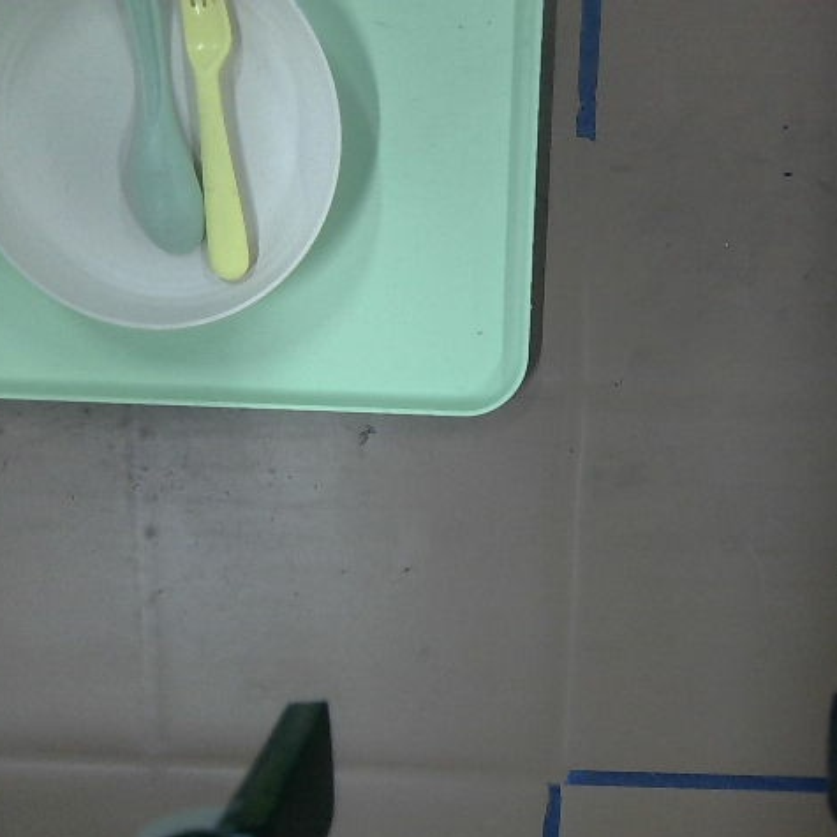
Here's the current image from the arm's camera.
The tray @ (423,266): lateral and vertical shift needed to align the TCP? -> Left: 64 millimetres / up: 114 millimetres.
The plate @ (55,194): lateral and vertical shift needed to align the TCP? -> Left: 260 millimetres / up: 152 millimetres.
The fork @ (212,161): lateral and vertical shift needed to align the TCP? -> Left: 171 millimetres / up: 167 millimetres.
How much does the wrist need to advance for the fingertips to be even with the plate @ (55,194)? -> About 290 millimetres.
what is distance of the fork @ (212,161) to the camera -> About 424 millimetres.
